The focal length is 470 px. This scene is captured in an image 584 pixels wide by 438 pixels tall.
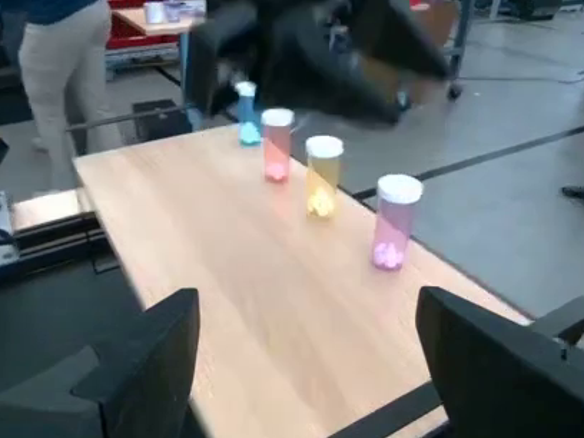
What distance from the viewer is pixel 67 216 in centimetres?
59.5

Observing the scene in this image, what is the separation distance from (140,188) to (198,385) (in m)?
0.22

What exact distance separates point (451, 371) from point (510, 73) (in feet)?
15.70

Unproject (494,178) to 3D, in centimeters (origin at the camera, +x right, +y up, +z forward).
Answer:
(114.4, 23.0, 269.7)

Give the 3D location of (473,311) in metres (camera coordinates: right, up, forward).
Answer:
(0.035, -0.018, 0.090)

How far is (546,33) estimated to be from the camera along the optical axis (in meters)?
5.42

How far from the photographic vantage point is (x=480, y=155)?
294.7cm

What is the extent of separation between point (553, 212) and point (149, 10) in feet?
7.79

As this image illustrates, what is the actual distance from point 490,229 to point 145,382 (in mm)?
2371

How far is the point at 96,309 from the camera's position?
1.570ft

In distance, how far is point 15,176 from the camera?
8.153 feet

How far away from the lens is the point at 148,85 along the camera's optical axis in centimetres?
375.1

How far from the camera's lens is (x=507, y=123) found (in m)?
3.40

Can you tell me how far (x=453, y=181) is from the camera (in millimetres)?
2652

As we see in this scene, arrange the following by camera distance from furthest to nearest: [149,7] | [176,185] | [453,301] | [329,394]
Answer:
[149,7]
[176,185]
[329,394]
[453,301]

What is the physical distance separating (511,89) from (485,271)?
2684 mm

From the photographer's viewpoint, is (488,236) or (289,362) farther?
(488,236)

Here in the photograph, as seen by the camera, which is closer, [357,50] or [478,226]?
[357,50]

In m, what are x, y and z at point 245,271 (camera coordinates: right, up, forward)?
(-0.033, -0.036, 0.316)

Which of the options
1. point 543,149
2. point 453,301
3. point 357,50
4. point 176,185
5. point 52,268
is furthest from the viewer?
point 543,149

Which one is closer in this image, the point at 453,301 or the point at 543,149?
the point at 453,301

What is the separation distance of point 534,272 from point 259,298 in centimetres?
197.6

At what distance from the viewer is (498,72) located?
4289 mm
